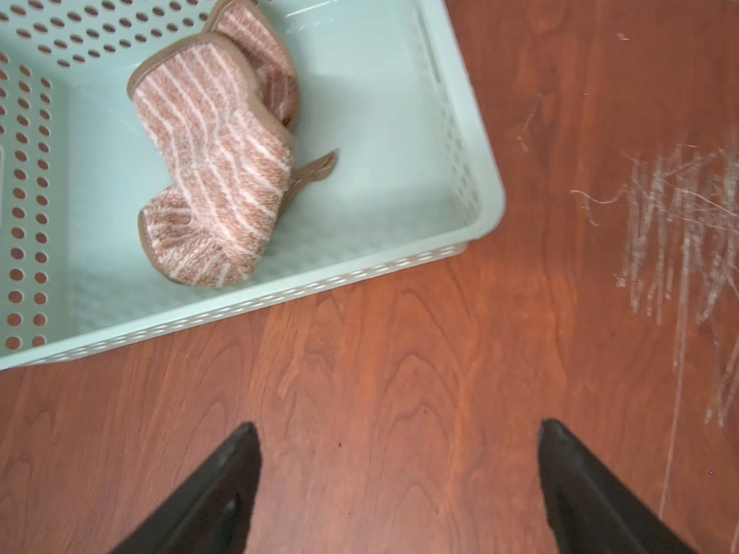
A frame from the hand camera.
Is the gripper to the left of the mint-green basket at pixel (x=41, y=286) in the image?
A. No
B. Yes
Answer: A
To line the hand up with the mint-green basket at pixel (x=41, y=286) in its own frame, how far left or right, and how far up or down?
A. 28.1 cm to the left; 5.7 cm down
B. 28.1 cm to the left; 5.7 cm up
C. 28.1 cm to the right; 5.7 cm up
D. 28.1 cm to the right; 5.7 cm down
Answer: A
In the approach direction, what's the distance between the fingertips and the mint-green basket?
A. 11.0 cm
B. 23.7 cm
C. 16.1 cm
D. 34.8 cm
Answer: C
